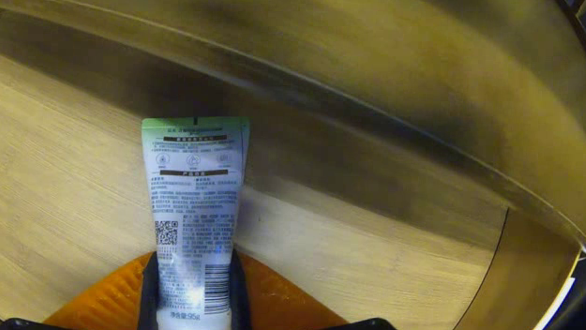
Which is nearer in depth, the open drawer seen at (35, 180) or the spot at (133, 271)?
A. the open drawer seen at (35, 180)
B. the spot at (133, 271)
B
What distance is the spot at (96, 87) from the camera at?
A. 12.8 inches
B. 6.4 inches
B
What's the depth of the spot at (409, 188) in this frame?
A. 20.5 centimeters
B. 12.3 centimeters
A
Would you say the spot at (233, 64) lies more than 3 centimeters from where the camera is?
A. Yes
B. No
A
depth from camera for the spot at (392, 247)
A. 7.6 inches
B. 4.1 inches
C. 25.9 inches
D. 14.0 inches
A
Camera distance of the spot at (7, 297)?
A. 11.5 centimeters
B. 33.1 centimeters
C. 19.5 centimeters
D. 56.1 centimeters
A
